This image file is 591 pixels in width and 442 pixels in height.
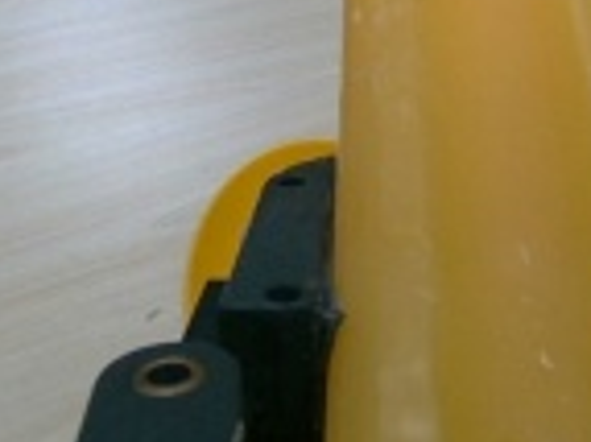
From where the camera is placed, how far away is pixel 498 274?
8.0cm

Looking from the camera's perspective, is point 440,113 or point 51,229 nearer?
point 440,113

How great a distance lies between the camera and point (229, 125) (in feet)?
1.122

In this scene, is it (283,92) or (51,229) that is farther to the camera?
(283,92)

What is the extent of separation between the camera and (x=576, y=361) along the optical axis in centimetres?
7.4

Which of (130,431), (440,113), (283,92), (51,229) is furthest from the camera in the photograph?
(283,92)

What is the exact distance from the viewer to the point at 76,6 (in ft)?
1.316

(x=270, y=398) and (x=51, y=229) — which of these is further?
(x=51, y=229)

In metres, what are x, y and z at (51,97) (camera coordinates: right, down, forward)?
(-0.093, -0.049, 0.360)

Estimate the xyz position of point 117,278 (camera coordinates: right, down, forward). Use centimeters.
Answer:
(-5.5, 1.8, 29.5)

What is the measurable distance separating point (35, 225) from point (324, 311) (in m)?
0.251

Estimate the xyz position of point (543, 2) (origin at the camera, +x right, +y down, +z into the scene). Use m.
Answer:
(0.030, -0.026, 0.104)

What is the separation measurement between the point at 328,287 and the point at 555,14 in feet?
0.147

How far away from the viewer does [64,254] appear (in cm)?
30.3

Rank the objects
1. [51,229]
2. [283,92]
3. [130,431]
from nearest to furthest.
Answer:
[130,431], [51,229], [283,92]

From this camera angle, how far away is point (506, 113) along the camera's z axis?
90 millimetres

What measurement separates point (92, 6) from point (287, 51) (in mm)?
92

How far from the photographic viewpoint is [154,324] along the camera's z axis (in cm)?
28.2

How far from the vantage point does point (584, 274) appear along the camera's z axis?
0.079 m

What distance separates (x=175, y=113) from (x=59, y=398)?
12.5 cm

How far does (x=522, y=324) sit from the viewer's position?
7.7cm

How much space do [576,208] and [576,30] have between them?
2.5 centimetres
